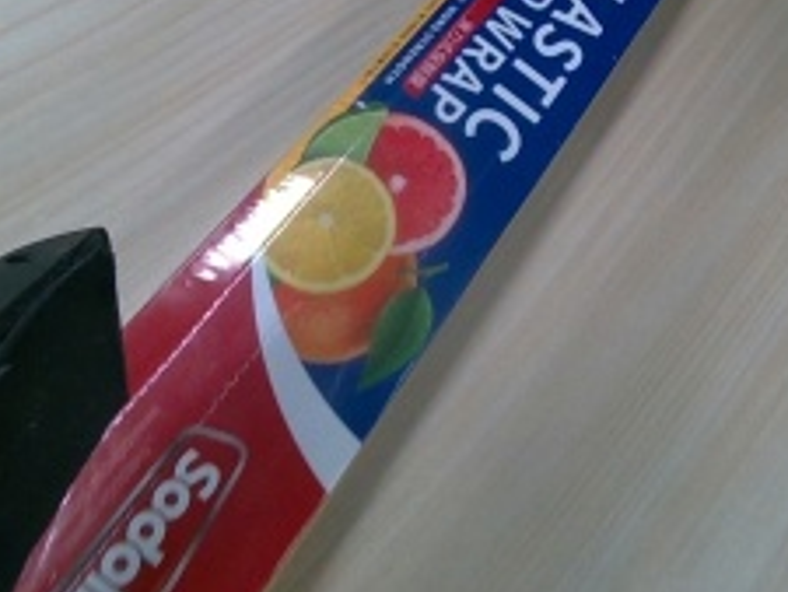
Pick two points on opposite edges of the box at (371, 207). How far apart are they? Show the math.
Physical span ≈ 4.8 cm
Endpoints: (292, 154), (472, 275)
Span in the image = √((472 - 292)² + (275 - 154)²) = 217 px
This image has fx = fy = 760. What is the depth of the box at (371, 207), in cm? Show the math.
Depth = focal length × physical span / span in the image = 760 × 4.8 / 217 = 16.8 cm
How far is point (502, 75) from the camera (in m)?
0.19
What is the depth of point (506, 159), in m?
0.18
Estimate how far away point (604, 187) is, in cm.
24.3
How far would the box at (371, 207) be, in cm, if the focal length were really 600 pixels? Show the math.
Depth = focal length × physical span / span in the image = 600 × 4.8 / 217 = 13.3 cm
